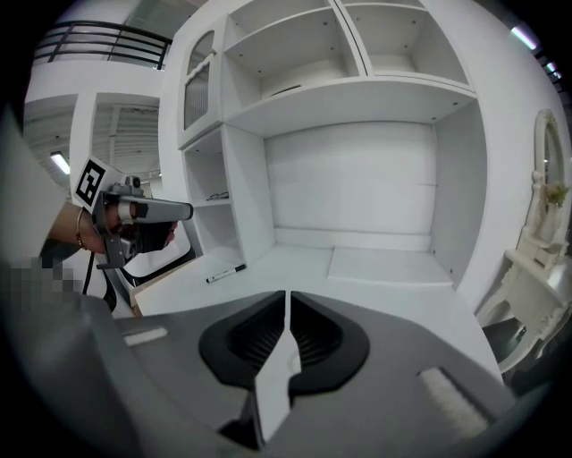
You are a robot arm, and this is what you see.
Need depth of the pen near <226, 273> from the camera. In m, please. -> 0.444 m
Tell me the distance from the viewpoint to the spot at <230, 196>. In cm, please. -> 41.1 cm
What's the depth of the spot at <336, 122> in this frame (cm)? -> 40.9 cm
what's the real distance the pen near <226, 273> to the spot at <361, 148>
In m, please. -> 0.670 m
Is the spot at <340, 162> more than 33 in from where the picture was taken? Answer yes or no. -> No
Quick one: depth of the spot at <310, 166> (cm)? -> 51.7 cm
